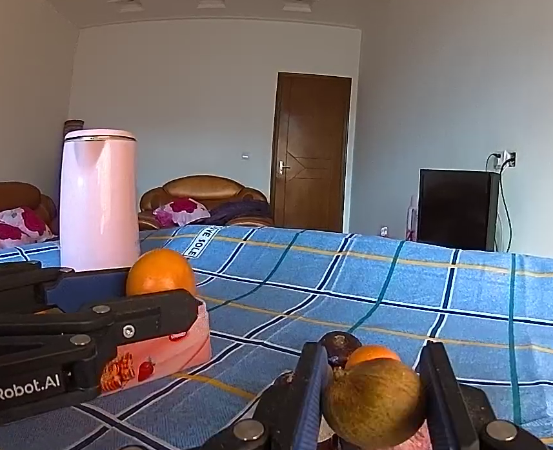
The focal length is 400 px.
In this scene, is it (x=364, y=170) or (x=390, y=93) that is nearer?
(x=390, y=93)

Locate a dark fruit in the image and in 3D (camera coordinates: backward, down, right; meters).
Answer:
(338, 346), at (-0.297, 0.095, 0.046)

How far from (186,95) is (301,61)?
1.41 metres

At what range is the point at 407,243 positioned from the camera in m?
0.53

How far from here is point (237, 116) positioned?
4499 millimetres

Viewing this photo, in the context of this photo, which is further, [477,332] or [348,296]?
[348,296]

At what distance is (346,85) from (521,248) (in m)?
3.60

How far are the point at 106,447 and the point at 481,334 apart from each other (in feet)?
1.13

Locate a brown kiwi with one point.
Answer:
[375,402]

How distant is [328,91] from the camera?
4.60 m

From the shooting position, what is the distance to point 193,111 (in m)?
4.43

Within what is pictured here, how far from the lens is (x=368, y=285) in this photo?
1.573ft

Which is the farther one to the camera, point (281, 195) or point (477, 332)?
point (281, 195)

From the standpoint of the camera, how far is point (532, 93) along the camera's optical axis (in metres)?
1.43

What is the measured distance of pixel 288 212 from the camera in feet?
15.51

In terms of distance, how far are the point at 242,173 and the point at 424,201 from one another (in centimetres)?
272.9

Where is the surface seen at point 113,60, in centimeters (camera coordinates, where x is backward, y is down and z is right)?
(-427.6, -197.7, -207.6)

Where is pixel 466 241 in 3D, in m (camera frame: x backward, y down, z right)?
(-1.700, 0.070, 0.882)

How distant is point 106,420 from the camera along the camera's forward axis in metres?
0.22
